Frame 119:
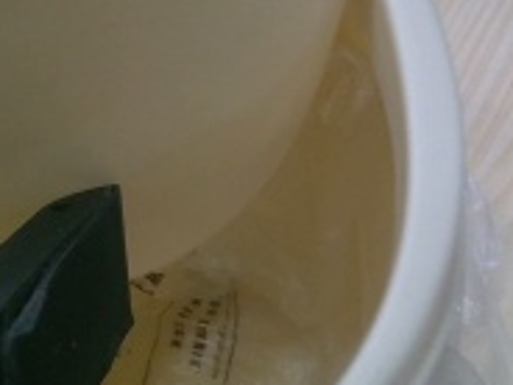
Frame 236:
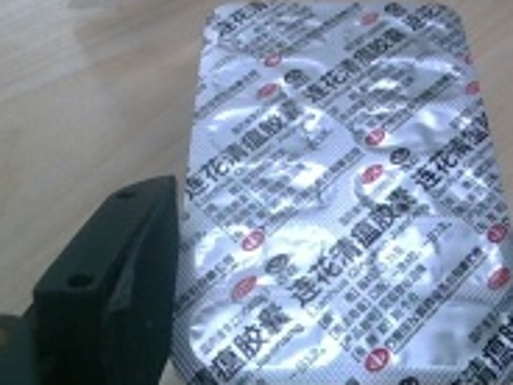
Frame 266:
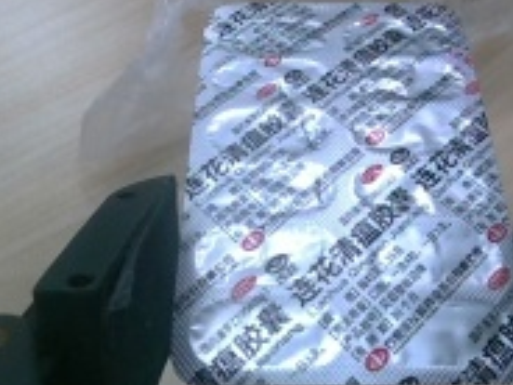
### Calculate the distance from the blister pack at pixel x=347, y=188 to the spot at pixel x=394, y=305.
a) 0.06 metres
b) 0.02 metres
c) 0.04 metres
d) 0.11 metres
b

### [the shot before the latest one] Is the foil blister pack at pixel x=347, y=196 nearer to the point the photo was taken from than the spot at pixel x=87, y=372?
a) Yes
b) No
b

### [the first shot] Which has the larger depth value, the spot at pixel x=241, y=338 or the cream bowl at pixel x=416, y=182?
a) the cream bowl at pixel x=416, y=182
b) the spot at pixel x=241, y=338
b

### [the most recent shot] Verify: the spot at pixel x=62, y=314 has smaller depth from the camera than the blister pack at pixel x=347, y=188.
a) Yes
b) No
a

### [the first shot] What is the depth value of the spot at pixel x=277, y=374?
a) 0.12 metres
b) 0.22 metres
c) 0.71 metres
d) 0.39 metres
b

